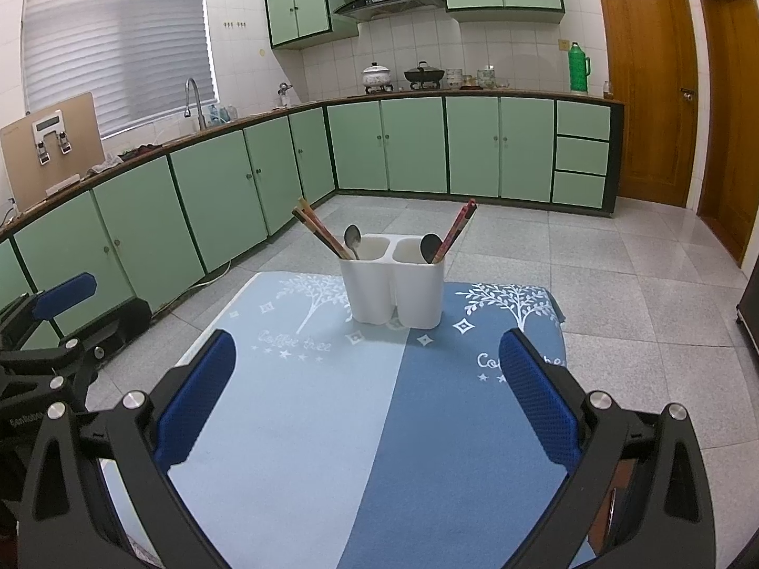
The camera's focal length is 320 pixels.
Tell me the width of the white two-compartment utensil holder at (391,276) in the real world. (in inches) ~5.5 inches
Quick check: how far is the white two-compartment utensil holder at (391,276) from the spoon at (354,235) in inches? ~3.6 inches
What's the distance from my viewpoint to the white two-compartment utensil holder at (391,276) in inches? ~17.2 inches
